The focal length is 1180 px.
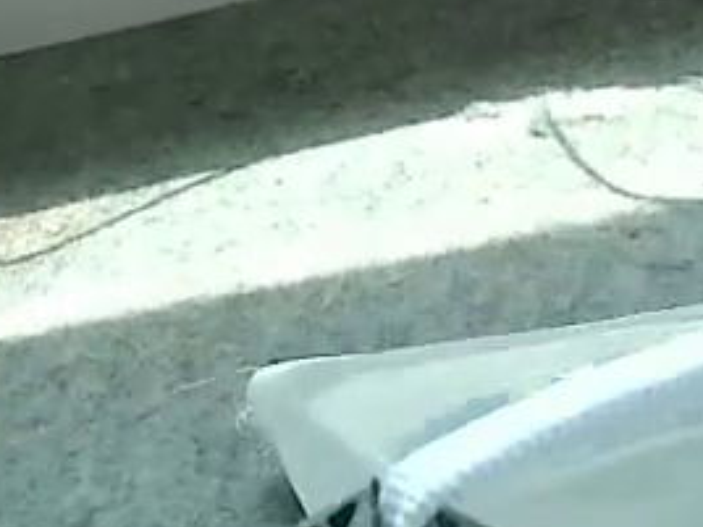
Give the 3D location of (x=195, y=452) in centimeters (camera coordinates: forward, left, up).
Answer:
(34.2, 4.5, -5.5)

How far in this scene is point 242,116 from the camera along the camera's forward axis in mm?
454

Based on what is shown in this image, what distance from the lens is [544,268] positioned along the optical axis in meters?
0.368

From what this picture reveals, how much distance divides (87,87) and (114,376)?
0.161 m

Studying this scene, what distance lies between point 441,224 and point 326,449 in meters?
0.098

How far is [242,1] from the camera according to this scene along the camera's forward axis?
51.3 cm

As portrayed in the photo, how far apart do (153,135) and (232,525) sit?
0.185 metres

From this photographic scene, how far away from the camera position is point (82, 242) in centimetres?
41.9

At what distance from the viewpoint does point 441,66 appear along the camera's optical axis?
45.4 cm

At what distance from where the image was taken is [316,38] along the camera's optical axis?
48.4 cm

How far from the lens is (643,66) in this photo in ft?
1.416

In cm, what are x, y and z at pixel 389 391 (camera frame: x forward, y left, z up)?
(34.2, -1.1, -3.7)

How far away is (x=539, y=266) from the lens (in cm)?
37.0

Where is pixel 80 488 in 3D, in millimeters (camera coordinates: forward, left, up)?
(341, 77, -65)

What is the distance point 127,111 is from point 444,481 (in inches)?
14.16

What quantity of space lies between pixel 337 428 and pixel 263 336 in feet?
0.161

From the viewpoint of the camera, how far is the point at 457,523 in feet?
0.410

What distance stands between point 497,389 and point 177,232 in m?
0.137
